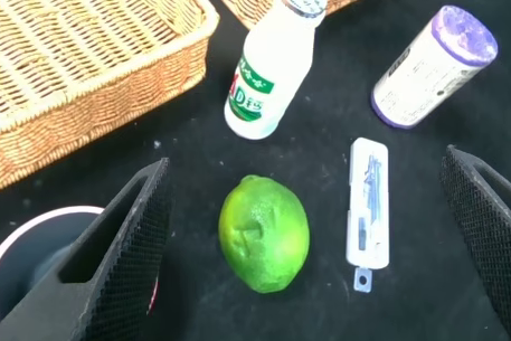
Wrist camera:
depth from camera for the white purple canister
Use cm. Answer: 30.6 centimeters
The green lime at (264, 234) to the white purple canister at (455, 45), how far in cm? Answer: 22.9 centimeters
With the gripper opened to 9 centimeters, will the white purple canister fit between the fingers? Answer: yes
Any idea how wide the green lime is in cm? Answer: 7.1 centimeters
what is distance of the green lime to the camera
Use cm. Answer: 24.0 centimeters
